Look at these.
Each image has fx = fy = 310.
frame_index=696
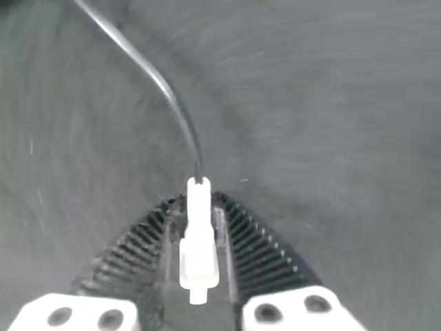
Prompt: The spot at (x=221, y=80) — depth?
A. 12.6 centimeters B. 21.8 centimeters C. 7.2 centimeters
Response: A. 12.6 centimeters

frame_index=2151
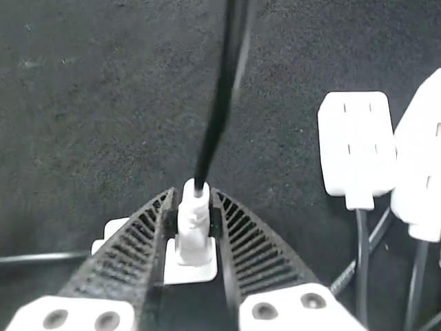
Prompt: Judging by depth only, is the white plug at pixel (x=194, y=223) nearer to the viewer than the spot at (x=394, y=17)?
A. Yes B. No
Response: A. Yes

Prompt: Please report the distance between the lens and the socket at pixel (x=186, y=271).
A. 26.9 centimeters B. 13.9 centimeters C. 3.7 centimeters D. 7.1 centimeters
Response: B. 13.9 centimeters

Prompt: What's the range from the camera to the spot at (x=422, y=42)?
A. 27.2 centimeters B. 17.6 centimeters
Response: B. 17.6 centimeters

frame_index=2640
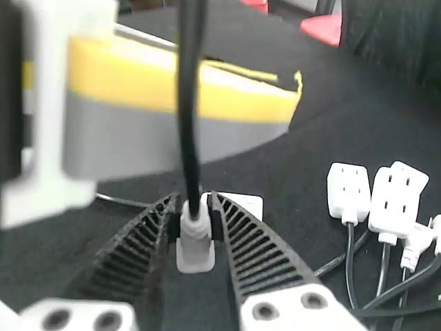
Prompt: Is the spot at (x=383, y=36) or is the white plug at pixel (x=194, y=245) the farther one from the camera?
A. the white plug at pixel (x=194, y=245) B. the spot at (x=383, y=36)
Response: B. the spot at (x=383, y=36)

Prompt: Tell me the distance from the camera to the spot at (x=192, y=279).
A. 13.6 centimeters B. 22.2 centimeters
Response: B. 22.2 centimeters

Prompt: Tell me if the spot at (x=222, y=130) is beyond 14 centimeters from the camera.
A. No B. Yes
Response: A. No

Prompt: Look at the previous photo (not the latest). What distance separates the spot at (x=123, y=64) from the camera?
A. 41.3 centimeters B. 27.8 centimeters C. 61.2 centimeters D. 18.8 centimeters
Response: D. 18.8 centimeters

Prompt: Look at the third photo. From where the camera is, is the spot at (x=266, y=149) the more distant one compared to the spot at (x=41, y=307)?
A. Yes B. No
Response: A. Yes

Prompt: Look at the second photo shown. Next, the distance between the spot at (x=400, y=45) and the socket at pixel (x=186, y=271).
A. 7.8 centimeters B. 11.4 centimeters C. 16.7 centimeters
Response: C. 16.7 centimeters

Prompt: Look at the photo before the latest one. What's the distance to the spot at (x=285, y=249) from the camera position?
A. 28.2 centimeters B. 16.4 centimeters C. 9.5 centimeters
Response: C. 9.5 centimeters

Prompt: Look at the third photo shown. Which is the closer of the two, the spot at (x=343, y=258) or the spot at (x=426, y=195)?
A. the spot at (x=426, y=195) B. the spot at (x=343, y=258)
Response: B. the spot at (x=343, y=258)

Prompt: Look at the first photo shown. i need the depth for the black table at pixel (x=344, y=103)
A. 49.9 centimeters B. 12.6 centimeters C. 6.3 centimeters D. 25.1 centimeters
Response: B. 12.6 centimeters

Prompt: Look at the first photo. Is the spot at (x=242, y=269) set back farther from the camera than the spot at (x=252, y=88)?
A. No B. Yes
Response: A. No

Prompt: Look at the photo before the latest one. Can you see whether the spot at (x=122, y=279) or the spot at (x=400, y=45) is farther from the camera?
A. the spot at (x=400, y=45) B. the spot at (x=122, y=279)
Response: A. the spot at (x=400, y=45)

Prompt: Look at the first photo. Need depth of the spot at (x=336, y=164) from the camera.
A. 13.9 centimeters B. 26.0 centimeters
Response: A. 13.9 centimeters

